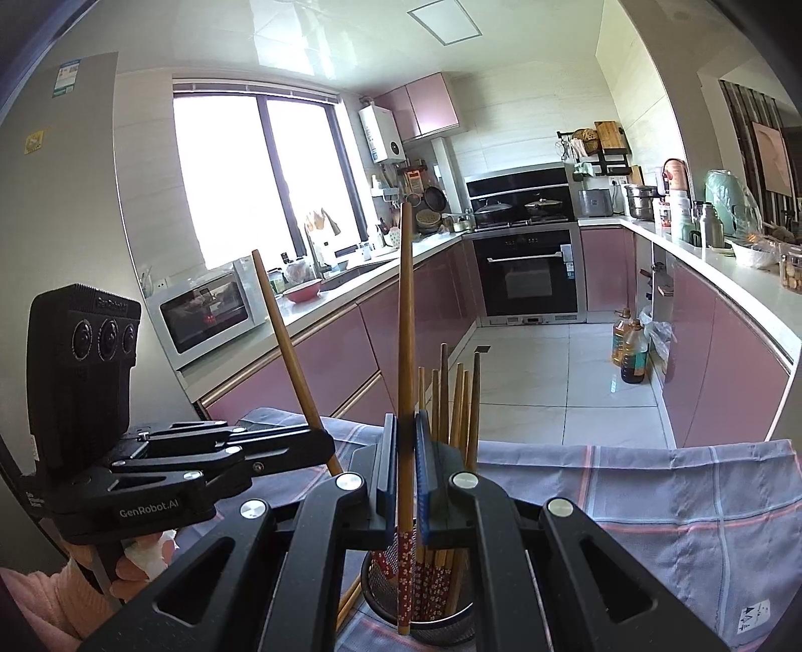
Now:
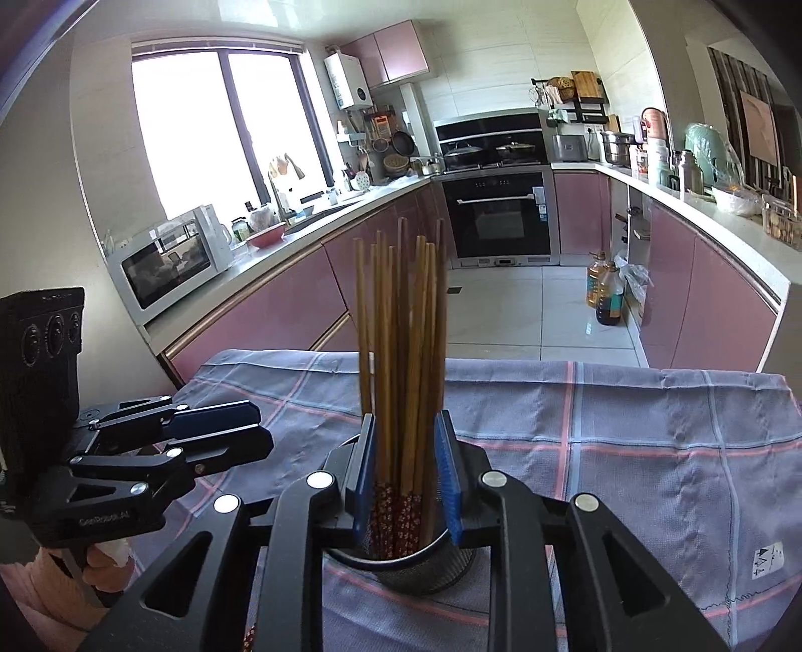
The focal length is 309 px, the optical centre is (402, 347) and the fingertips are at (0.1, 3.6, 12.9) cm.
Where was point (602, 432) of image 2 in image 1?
[611, 512]
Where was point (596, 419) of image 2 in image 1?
[608, 500]
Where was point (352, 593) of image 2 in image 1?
[384, 642]
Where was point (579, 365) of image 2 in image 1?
[597, 449]
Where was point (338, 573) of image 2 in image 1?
[372, 626]
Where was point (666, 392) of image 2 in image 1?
[673, 472]
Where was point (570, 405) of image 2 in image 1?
[585, 488]
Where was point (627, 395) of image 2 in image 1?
[637, 477]
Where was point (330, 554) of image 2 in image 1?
[366, 607]
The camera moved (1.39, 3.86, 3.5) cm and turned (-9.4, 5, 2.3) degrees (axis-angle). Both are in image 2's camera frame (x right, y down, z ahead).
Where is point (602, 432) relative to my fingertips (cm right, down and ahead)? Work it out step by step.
Match in image 1: (611, 512)
Lens distortion: too large to triangulate
Depth ≈ 21.6 cm
Right of the camera ≈ 17.0 cm
Down from the camera ≈ 7.2 cm
From the fingertips = (right, down, depth) - fingertips = (17.0, 7.2, 21.6) - (0.1, 3.6, 12.9) = (16.9, 3.6, 8.7) cm
If I closed now, would that point be between the fingertips? no
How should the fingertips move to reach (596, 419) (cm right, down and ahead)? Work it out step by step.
Match in image 1: (608, 500)
Lens distortion: too large to triangulate
Depth ≈ 22.8 cm
Right of the camera ≈ 17.1 cm
Down from the camera ≈ 6.3 cm
From the fingertips = (right, down, depth) - fingertips = (17.1, 6.3, 22.8) - (0.1, 3.6, 12.9) = (17.0, 2.7, 9.9) cm
If I closed now, would that point be between the fingertips? no
